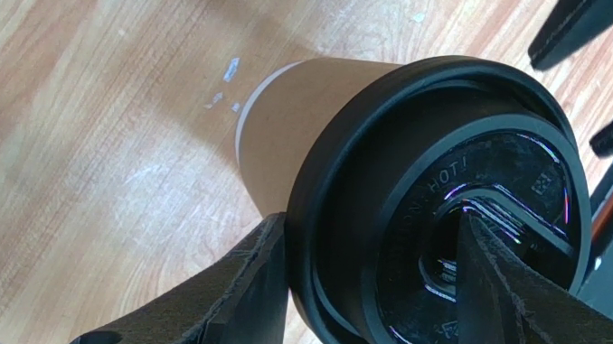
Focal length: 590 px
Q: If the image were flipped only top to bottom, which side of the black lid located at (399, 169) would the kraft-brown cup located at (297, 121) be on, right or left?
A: left
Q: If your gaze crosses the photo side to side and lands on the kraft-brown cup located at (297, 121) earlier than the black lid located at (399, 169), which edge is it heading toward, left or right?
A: right
